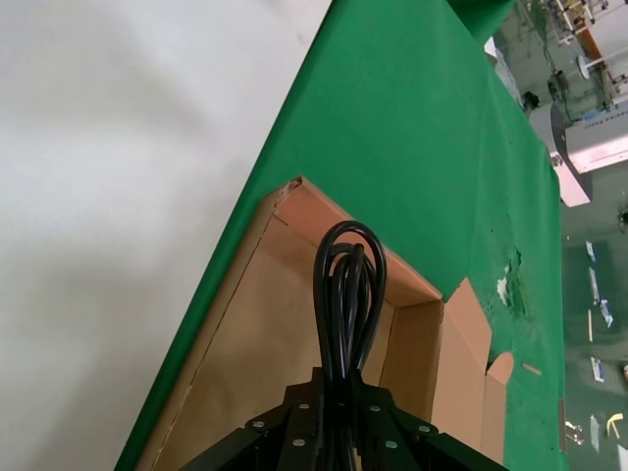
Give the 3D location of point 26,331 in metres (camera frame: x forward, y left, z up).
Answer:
(0.183, 0.139, -0.045)

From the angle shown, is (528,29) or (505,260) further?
(528,29)

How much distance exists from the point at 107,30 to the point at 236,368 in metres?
0.234

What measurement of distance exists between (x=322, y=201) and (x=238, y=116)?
0.324 feet

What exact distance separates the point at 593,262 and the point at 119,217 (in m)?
4.088

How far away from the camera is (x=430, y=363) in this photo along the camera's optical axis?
31.6 centimetres

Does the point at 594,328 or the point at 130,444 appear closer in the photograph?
the point at 130,444

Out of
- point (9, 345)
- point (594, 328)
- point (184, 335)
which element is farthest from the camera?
point (594, 328)

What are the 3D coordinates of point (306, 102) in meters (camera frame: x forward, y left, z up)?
(0.356, 0.009, 0.126)

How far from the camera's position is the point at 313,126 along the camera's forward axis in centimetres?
35.6

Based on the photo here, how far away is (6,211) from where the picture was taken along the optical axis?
0.188 m

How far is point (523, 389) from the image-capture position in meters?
0.509

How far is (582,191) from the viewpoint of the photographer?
2.590 meters

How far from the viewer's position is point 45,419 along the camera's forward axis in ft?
0.592

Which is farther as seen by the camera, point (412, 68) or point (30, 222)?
point (412, 68)

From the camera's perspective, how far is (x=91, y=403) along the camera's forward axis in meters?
0.194

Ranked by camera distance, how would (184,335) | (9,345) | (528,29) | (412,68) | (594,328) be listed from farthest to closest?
1. (528,29)
2. (594,328)
3. (412,68)
4. (184,335)
5. (9,345)

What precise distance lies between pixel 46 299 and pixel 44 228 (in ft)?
0.122

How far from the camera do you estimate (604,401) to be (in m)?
2.779

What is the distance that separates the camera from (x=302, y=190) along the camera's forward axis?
0.267m

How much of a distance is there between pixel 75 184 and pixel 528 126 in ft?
2.629

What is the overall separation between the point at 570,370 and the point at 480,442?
267.0 cm

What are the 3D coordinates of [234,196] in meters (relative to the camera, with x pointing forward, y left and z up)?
(0.281, 0.060, 0.030)
